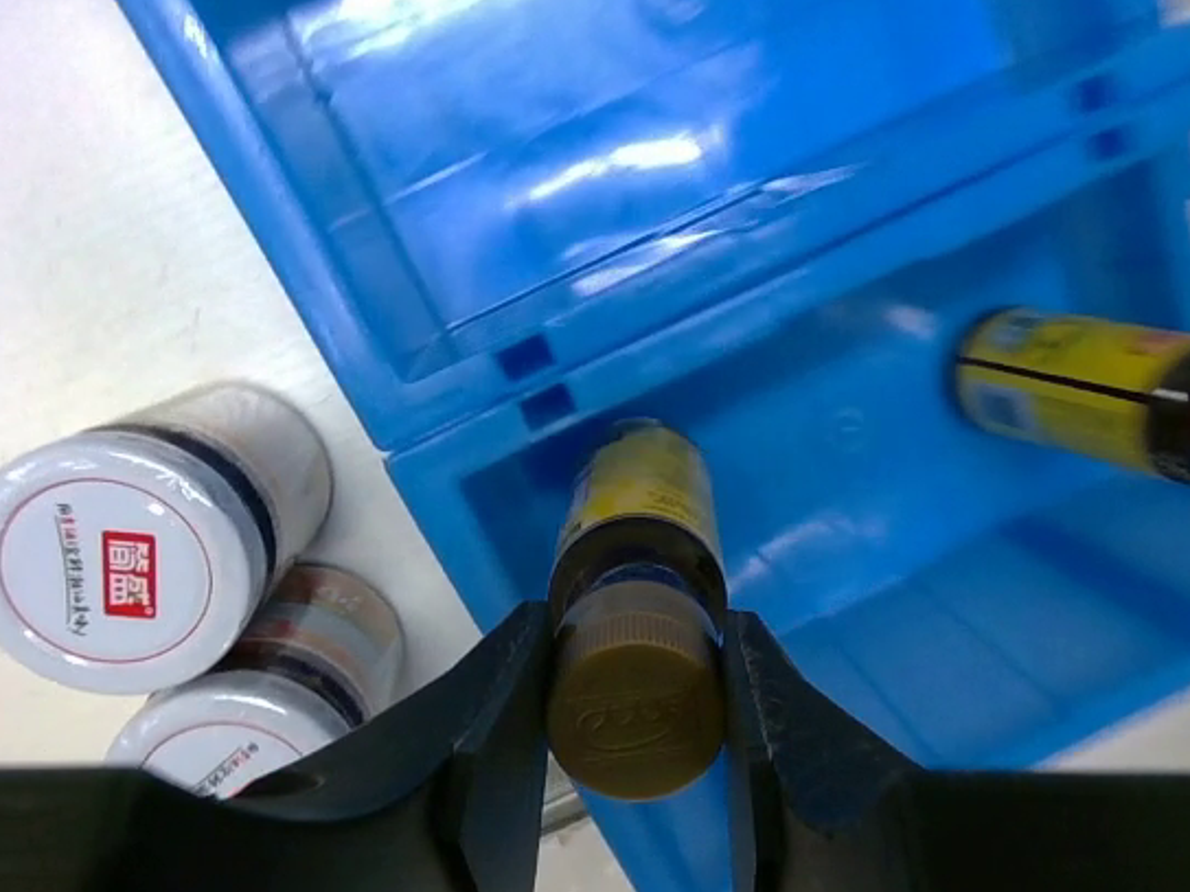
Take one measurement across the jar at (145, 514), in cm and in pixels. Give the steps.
Physical size: about 6.1 cm
Edge pixels: (111, 423), (204, 669)
Apparent size = sqrt((204 - 111)^2 + (669 - 423)^2) = 263 px
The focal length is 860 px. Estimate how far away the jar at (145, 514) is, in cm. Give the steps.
Depth = focal length * physical size / apparent size = 860 * 6.1 / 263 = 19.9 cm
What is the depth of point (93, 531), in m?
0.189
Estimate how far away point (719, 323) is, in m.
0.183
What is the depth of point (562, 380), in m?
0.181
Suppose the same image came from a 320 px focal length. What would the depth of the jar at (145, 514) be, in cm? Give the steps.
Depth = focal length * physical size / apparent size = 320 * 6.1 / 263 = 7.4 cm
